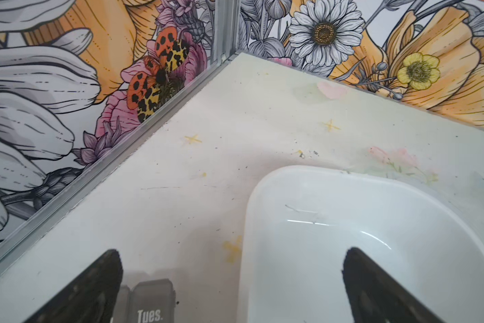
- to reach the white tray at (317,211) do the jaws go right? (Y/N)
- Y
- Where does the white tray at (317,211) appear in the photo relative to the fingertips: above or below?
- above
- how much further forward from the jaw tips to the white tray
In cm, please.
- 9.8 centimetres
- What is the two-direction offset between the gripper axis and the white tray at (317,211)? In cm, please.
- 8.0 centimetres to the right / 7.0 centimetres down
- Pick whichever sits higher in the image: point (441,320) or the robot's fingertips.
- the robot's fingertips
